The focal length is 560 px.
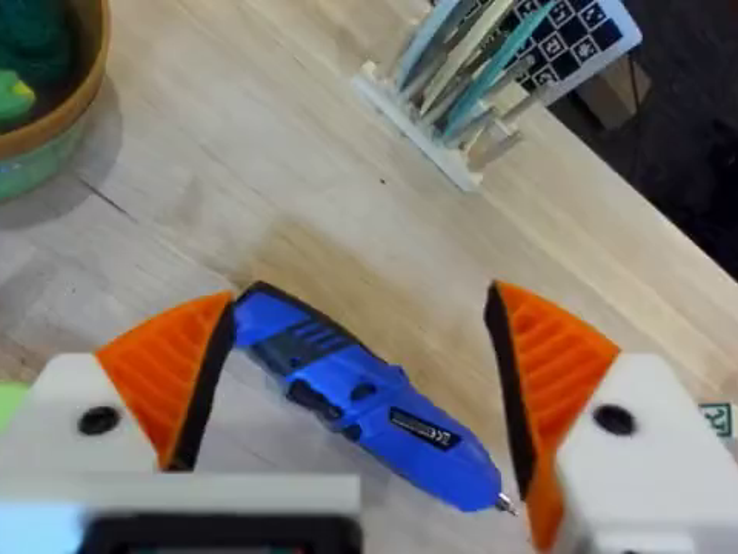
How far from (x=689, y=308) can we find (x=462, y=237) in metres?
0.26

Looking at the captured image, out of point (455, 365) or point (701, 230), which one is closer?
point (455, 365)

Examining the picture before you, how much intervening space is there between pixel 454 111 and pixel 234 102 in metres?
0.15

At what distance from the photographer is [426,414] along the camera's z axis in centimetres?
33.5

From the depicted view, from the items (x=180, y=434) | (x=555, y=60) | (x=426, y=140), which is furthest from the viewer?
(x=555, y=60)

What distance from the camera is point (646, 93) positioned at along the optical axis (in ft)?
7.12

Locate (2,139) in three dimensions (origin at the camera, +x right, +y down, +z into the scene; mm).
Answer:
(-141, -53, 209)

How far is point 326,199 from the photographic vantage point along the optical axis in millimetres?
390

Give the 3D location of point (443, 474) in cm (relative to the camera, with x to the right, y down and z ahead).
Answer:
(4.4, 11.7, 33.8)

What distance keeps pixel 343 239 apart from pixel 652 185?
1978mm

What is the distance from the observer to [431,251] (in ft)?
1.38

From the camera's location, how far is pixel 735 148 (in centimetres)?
224.3

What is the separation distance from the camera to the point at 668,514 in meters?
0.10

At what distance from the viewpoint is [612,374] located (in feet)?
0.45

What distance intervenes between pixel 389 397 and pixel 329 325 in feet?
0.18

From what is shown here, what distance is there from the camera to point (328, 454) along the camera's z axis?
0.35 meters

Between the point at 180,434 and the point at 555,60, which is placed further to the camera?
the point at 555,60

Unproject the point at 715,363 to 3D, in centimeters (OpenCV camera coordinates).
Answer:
(32.6, 8.2, 54.7)

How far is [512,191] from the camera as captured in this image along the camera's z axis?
47.8 centimetres

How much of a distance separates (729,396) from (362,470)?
1.283ft

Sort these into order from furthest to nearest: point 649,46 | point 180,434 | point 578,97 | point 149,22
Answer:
1. point 649,46
2. point 578,97
3. point 149,22
4. point 180,434

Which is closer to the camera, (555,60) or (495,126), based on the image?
(495,126)

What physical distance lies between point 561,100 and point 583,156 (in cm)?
155.9
